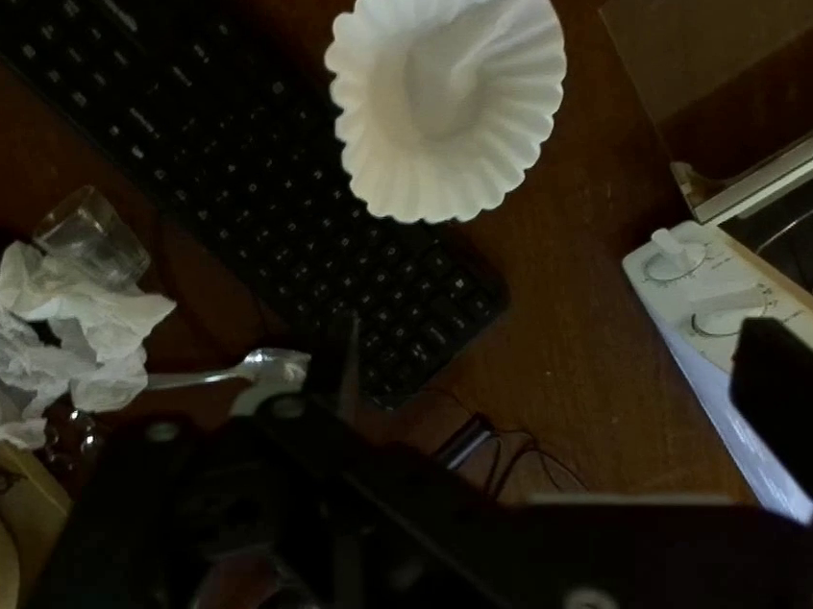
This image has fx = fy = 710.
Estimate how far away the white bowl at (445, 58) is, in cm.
44.8
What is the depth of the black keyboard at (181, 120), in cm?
46.7
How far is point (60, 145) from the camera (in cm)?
47.9
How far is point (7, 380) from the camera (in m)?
0.517
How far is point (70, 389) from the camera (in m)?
0.529
